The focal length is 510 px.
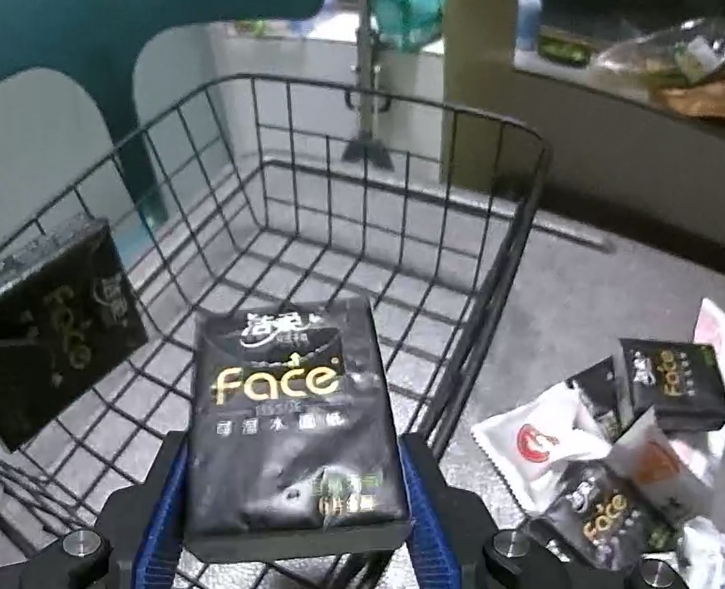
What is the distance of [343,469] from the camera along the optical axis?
0.099 metres

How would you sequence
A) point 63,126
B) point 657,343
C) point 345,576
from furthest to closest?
point 63,126, point 657,343, point 345,576

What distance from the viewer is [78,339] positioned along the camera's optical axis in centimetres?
13.3

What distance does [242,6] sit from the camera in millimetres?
344

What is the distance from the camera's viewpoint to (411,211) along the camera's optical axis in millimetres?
384

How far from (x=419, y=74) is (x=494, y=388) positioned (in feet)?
2.358

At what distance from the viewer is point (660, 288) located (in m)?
0.327

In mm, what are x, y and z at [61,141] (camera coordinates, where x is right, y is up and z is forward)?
(-491, 263, 724)

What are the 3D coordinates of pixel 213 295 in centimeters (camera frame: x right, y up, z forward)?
(-9.9, 0.0, 33.1)

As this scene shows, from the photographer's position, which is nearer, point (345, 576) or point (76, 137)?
point (345, 576)

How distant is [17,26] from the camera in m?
0.301

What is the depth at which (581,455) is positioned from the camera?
226mm

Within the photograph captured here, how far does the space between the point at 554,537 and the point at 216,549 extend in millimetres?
168

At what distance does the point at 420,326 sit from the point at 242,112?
0.910 meters

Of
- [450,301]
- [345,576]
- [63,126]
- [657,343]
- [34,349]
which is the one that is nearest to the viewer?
[34,349]

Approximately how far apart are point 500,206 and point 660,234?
24.80 inches

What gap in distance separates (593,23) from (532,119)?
0.237m

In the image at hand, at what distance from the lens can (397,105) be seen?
35.73 inches

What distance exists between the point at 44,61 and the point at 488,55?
1.554 feet

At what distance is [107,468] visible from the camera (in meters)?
0.243

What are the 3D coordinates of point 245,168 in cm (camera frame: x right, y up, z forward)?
(-10.0, 11.1, 43.2)

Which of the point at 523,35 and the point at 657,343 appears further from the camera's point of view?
the point at 523,35
